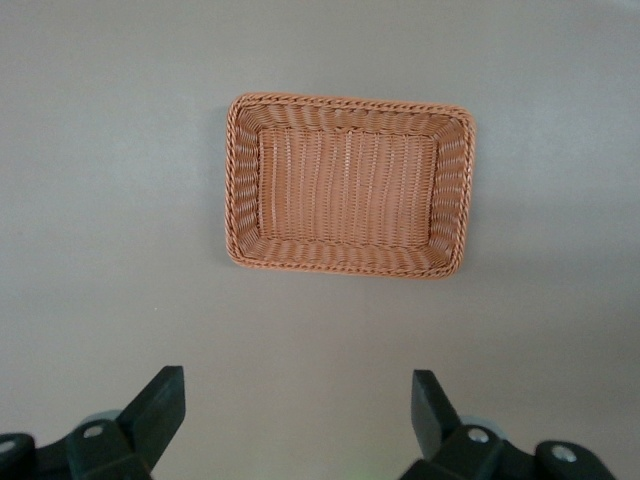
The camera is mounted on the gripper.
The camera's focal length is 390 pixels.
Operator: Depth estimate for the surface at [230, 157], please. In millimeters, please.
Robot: 540mm
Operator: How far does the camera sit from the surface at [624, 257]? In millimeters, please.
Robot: 614mm
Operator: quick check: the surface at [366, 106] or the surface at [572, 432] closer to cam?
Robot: The surface at [366, 106]
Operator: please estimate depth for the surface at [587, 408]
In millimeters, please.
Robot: 652mm
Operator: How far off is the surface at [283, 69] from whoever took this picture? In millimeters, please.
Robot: 574mm
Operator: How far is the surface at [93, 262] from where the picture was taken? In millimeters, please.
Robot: 622mm
